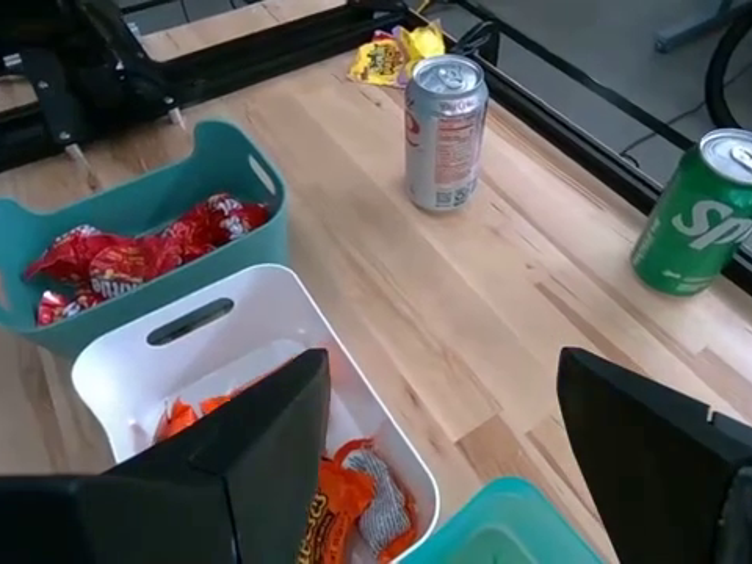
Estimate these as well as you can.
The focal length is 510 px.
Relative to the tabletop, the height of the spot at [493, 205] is 0.0 inches.
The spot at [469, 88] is 4.8 inches above the tabletop.
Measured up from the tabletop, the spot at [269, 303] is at 2.0 inches.
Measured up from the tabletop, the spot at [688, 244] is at 2.6 inches.
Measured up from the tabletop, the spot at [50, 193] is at 0.0 inches.
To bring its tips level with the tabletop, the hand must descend 9.4 inches.
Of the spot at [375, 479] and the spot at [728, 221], the spot at [728, 221] is higher.
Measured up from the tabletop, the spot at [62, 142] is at 0.8 inches.
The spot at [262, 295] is 2.4 inches above the tabletop.
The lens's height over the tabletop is 13.3 inches.
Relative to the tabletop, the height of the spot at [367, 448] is 1.0 inches.
